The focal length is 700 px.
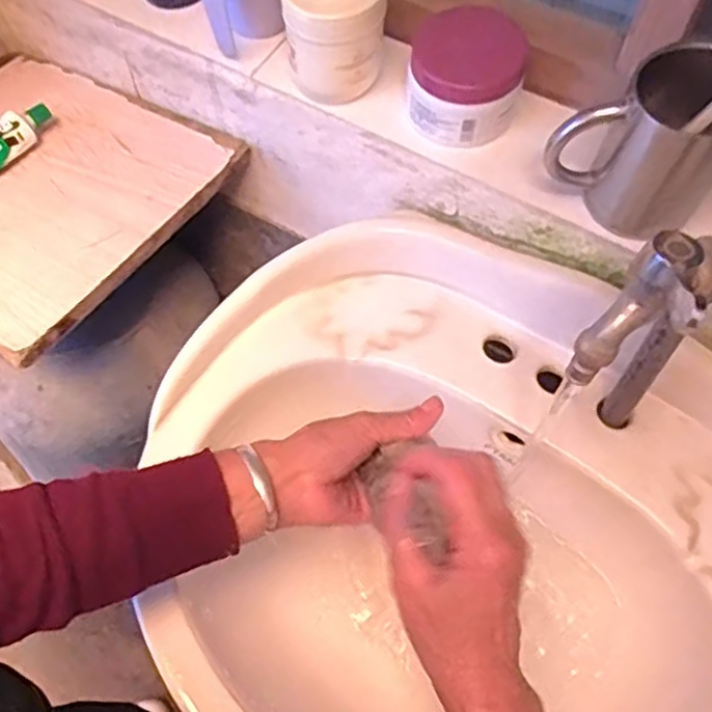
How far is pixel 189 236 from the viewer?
2.568ft

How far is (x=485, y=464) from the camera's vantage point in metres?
0.37

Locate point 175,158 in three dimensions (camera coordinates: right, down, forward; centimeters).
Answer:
(-16.9, -18.4, 64.9)

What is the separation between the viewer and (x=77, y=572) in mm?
353

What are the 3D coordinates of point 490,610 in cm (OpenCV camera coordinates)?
(6.2, 11.9, 33.0)

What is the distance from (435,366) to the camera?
0.57m

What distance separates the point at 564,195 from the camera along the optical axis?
0.54 m

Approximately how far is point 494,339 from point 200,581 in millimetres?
297

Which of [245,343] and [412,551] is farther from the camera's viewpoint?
[245,343]

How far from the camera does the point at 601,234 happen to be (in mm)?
538

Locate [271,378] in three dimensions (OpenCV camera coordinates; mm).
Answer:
(-68, 18, 554)

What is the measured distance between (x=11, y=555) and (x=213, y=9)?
0.44 meters

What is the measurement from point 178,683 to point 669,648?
0.34 m

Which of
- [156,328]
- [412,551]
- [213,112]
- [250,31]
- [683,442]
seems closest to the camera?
[412,551]

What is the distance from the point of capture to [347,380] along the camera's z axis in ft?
1.85

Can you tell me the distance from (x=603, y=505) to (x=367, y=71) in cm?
38.0

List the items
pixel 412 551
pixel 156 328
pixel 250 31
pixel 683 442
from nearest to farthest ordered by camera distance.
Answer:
pixel 412 551
pixel 683 442
pixel 250 31
pixel 156 328

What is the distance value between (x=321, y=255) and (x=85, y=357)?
0.996ft

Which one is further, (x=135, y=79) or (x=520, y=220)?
(x=135, y=79)

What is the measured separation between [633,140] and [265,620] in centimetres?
42.1

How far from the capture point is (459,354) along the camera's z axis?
1.880 ft

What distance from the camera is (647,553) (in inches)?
20.79
